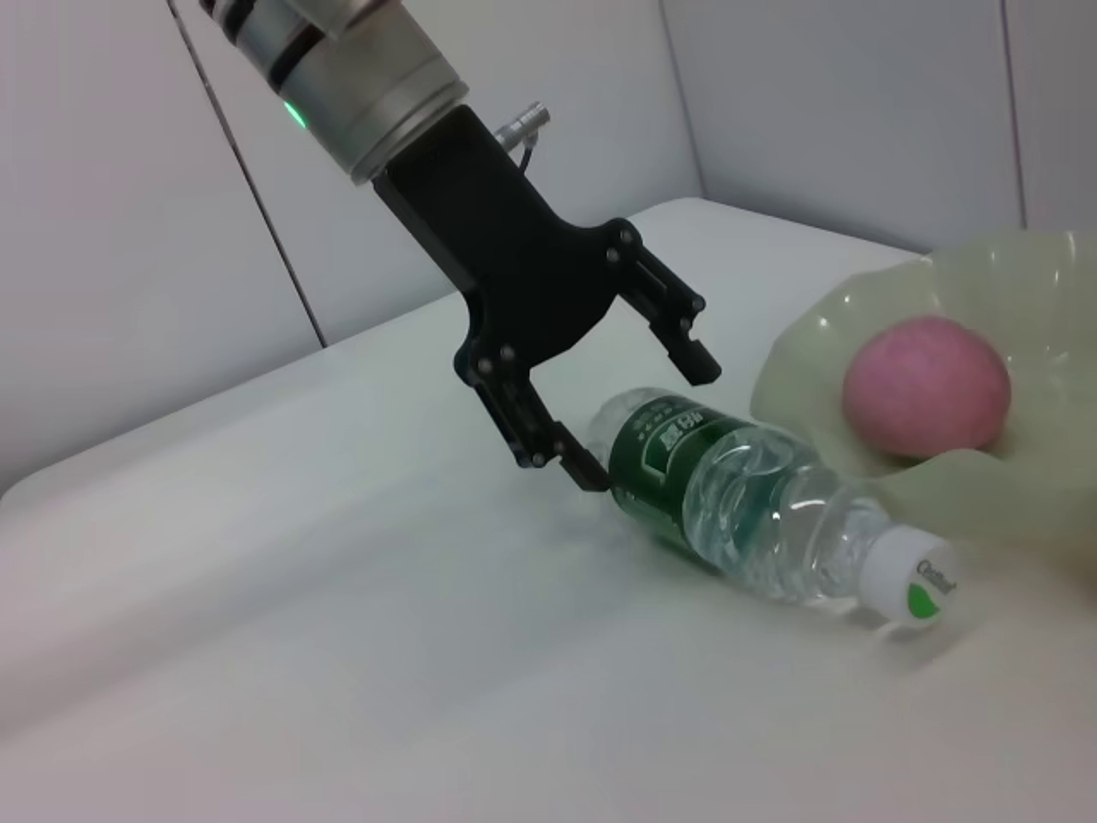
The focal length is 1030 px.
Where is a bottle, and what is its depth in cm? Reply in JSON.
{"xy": [722, 484], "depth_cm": 39.8}
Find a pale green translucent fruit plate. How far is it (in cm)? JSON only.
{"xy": [1022, 290], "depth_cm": 49.1}
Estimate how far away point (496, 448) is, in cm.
59.4
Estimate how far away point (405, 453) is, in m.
0.622
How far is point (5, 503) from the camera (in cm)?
73.9
